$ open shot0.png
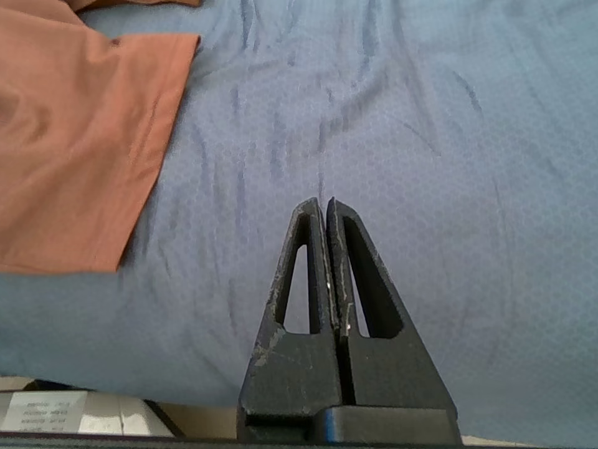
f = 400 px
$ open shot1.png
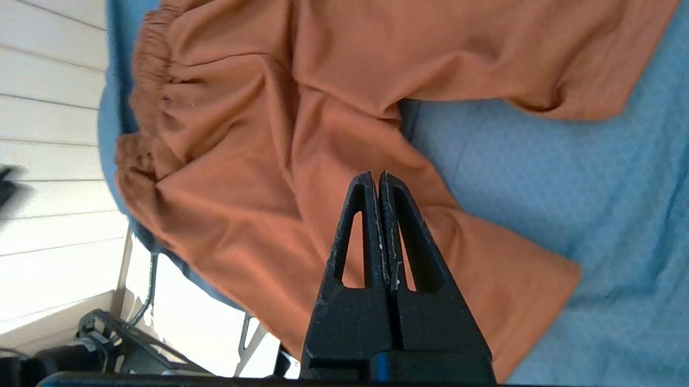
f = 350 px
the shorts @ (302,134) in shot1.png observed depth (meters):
0.278
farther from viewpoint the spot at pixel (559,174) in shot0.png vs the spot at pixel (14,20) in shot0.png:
spot at pixel (14,20) in shot0.png
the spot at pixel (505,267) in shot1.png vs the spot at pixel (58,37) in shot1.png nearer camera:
spot at pixel (505,267) in shot1.png
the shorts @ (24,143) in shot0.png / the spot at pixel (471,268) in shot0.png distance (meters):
0.330
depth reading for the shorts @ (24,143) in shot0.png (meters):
0.296
